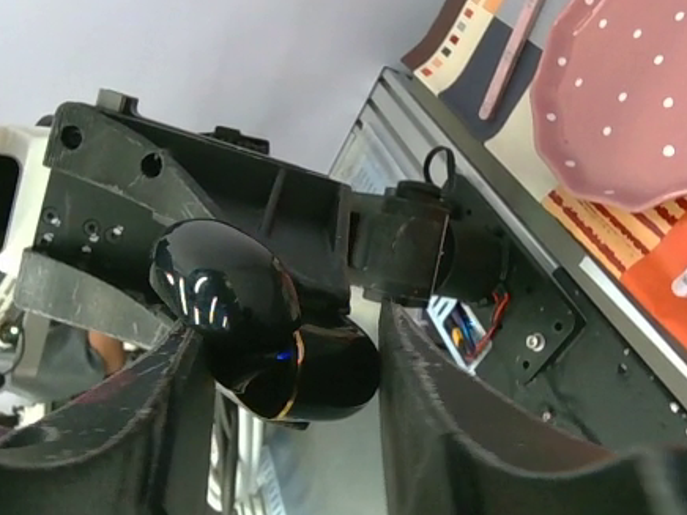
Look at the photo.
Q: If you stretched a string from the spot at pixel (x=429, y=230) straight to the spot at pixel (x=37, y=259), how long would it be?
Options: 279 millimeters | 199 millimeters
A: 279 millimeters
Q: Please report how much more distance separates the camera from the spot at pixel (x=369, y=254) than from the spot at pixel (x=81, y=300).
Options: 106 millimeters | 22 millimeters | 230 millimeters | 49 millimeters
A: 230 millimeters
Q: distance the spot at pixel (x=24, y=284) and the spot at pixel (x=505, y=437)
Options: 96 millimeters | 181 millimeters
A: 181 millimeters
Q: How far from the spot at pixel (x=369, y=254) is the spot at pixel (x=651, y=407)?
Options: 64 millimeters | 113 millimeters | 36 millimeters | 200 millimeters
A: 200 millimeters
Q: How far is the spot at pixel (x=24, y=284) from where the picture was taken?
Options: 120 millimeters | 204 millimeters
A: 204 millimeters
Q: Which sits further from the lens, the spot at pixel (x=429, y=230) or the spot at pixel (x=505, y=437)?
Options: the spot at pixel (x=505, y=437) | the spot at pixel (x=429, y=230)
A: the spot at pixel (x=429, y=230)
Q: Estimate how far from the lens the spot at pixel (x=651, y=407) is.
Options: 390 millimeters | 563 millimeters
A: 390 millimeters
